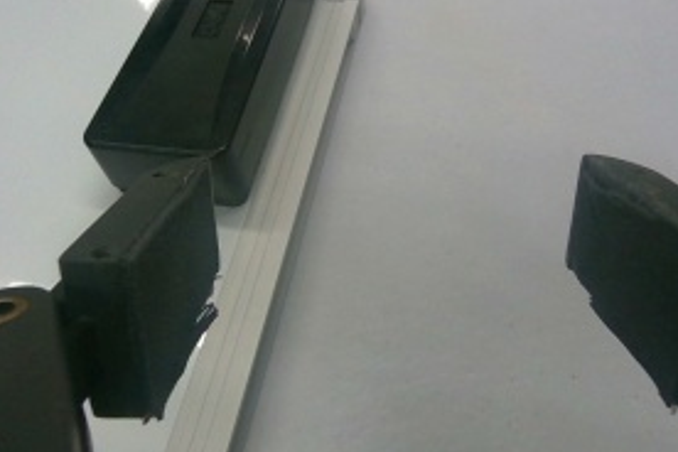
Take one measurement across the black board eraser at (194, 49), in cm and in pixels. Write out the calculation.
Real span ≈ 5.3 cm
Endpoints: (144, 32), (285, 82)
Span in pixels = √((285 - 144)² + (82 - 32)²) = 150 px
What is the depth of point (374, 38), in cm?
24.1
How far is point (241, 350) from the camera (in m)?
0.157
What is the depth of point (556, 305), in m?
0.168
